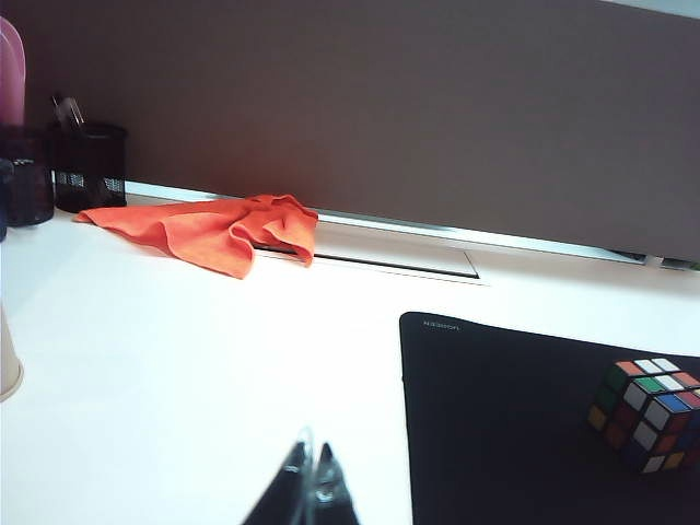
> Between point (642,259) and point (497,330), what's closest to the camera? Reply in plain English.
That would be point (497,330).
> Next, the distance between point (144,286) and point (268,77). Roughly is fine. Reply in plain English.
Around 318 millimetres, point to point.
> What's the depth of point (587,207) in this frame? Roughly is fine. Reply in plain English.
Approximately 728 millimetres.
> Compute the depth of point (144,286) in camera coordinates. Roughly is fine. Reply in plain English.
Around 477 millimetres.
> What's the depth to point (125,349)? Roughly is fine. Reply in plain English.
386 millimetres or so.
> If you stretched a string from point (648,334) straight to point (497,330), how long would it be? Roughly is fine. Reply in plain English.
approx 193 millimetres
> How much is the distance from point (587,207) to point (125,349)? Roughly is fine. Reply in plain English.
Just about 635 millimetres.
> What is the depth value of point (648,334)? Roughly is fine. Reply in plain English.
Estimated at 560 millimetres.
